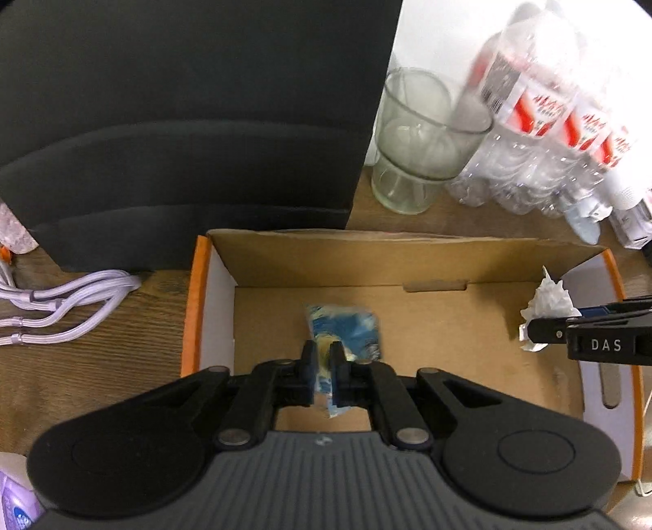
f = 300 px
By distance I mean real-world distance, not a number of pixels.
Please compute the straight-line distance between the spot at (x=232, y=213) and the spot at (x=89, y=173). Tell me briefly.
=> roughly 9.5 cm
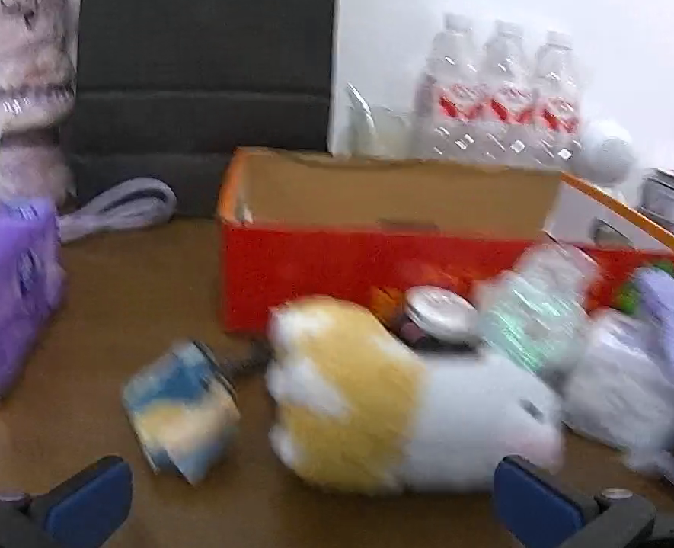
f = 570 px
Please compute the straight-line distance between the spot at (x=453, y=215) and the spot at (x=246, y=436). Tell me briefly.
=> roughly 36.6 cm
